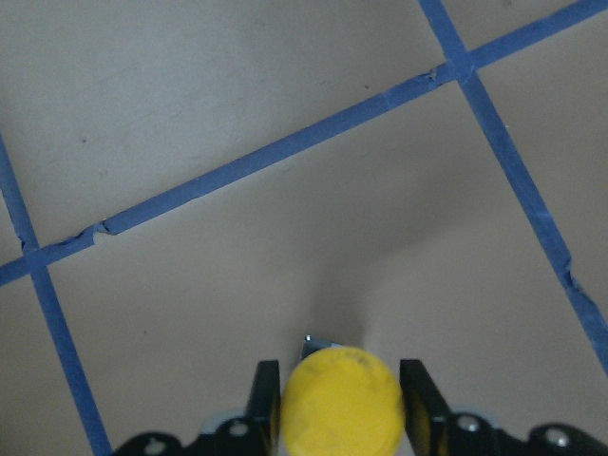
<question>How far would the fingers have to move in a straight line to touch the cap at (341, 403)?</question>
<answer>roughly 0.9 cm</answer>
